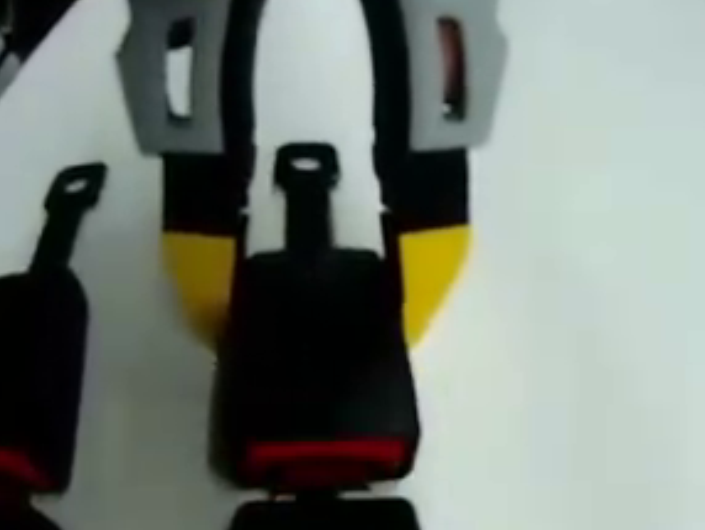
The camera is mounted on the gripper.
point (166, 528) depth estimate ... 13.1 centimeters
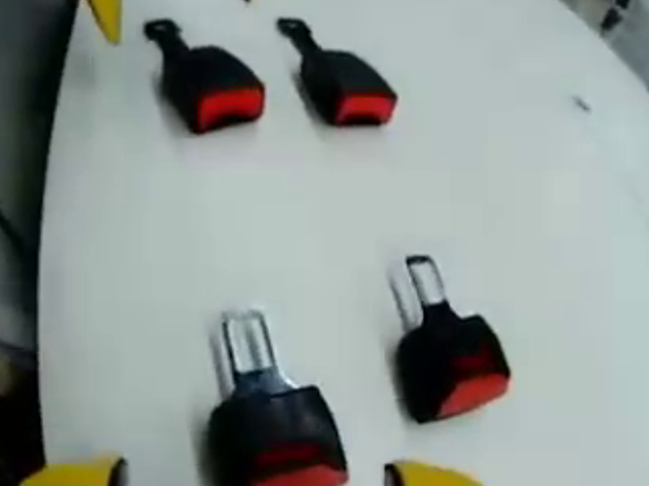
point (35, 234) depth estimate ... 21.9 centimeters
